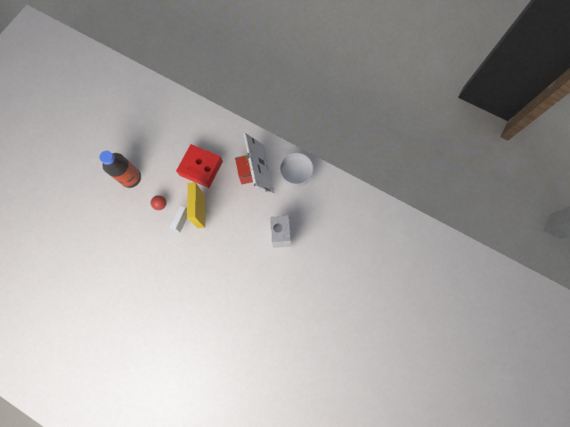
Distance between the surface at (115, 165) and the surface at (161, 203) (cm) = 14.1
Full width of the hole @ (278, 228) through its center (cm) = 2.3
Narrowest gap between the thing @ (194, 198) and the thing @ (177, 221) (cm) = 2.0
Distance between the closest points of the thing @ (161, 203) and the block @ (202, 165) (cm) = 7.3
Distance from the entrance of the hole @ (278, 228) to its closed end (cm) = 2.8
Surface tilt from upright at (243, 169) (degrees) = 90
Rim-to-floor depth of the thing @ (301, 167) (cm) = 3.3
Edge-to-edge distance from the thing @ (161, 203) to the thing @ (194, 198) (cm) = 7.8
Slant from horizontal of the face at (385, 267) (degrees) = 0
